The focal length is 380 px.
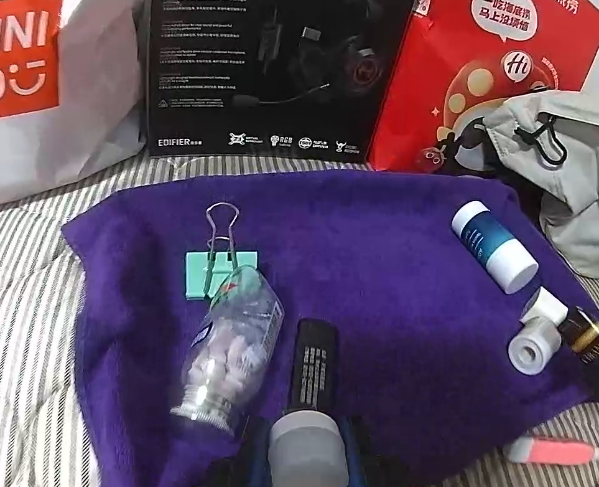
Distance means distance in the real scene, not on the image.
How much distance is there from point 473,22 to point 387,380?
30.2 centimetres

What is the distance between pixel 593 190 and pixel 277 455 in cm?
36.2

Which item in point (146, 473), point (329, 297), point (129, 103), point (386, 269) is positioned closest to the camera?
point (146, 473)

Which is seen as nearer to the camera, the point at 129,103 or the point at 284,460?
the point at 284,460

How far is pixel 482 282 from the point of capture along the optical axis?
0.271 metres

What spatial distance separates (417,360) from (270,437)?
13.0 cm

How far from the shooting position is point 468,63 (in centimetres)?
29.6

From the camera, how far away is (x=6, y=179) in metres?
0.235

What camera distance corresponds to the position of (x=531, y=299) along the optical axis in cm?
24.8

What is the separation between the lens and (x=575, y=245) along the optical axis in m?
0.316

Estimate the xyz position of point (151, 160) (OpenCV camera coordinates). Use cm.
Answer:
(-13.4, -8.1, 33.0)

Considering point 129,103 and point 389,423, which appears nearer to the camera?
point 389,423

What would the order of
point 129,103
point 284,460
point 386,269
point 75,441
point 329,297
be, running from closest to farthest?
point 284,460 → point 75,441 → point 329,297 → point 386,269 → point 129,103

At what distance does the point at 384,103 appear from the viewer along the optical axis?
340 millimetres

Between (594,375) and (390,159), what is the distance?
0.271 metres

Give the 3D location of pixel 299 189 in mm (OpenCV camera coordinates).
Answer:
(0, -39, 272)

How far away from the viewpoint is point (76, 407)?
157 mm

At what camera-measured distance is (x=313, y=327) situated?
0.652ft

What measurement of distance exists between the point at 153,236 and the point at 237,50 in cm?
17.0

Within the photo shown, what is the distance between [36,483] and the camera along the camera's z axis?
0.123 metres

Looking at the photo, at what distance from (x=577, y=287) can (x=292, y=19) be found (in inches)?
12.25

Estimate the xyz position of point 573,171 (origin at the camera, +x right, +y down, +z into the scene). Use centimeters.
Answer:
(24.1, -8.0, 27.7)
